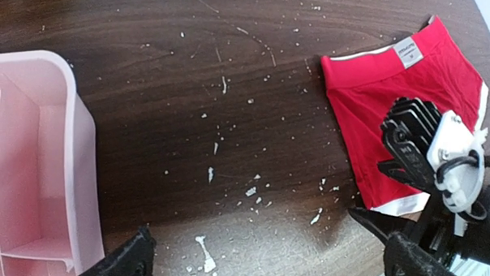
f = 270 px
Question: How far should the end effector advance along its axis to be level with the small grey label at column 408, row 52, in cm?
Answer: Approximately 28 cm.

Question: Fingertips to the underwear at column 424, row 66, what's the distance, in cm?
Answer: Distance is 36 cm.

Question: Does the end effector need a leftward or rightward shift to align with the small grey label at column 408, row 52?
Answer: I'd say right.

